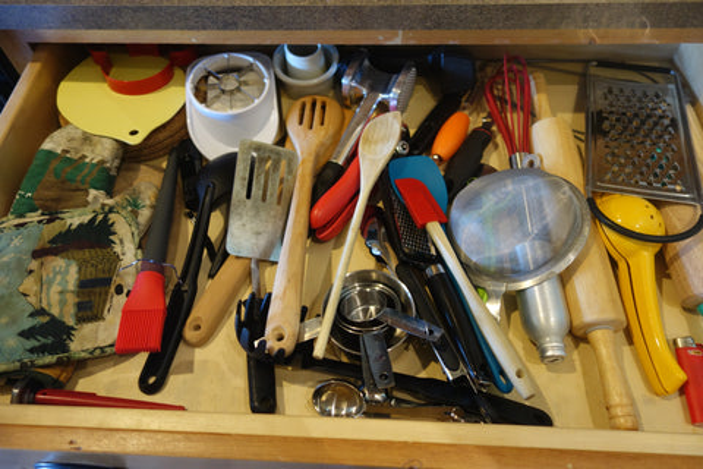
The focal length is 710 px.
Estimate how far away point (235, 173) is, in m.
0.814
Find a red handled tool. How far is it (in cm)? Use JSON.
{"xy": [76, 397], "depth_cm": 67.6}
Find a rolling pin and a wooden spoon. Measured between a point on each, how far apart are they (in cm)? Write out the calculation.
Rolling pin: at (588, 268), depth ≈ 75.0 cm
Wooden spoon: at (290, 270), depth ≈ 73.2 cm
Gap across the image ≈ 31.4 cm
Depth gap = 75.0 - 73.2 = 1.8 cm
Straight-line distance = √(gap across the image² + depth gap²) = √(31.4² + 1.8²) = 31.5 cm
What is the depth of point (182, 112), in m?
0.880
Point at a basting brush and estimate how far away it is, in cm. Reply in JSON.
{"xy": [151, 274], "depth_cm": 75.0}
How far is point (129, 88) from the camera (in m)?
0.888
